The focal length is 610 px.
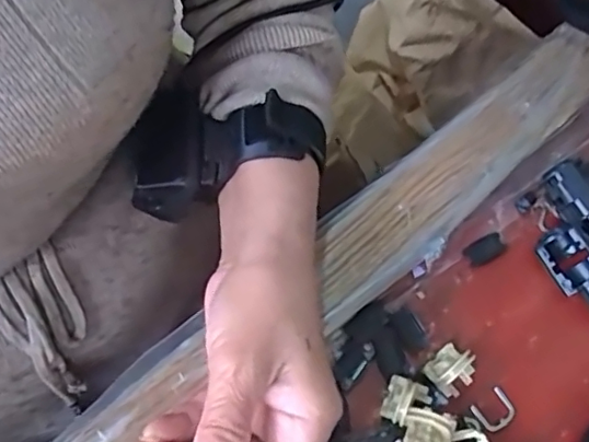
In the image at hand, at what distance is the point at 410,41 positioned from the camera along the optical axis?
0.74 meters

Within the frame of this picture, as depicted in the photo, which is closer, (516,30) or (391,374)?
(391,374)

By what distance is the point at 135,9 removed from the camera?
0.23 m

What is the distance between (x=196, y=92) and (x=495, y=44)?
0.47 meters

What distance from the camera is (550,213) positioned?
1.139 ft

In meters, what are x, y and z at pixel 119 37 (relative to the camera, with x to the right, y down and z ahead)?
(-0.065, -0.069, 0.229)

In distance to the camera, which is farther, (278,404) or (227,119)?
(227,119)

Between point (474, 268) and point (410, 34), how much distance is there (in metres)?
0.47

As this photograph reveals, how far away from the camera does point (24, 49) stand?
0.681 ft

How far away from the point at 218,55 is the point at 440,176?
5.41 inches

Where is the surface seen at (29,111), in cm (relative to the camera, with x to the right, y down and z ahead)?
(-9.3, -3.9, 21.4)

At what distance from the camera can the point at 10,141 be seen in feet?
0.70

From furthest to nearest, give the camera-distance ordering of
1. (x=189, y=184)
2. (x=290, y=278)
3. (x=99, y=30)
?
(x=189, y=184)
(x=290, y=278)
(x=99, y=30)

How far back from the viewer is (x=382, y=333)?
12.50 inches

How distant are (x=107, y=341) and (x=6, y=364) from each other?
0.165ft

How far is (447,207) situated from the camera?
1.087 feet

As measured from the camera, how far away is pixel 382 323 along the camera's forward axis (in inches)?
12.57

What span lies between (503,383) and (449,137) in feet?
0.45

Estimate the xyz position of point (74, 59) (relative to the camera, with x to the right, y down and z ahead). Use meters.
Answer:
(-0.079, -0.058, 0.219)

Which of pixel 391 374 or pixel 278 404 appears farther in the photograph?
pixel 391 374

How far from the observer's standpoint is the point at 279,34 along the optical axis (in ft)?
1.00

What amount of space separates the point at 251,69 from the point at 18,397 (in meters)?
0.20

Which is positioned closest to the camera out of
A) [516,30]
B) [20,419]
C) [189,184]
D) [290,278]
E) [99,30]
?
[99,30]
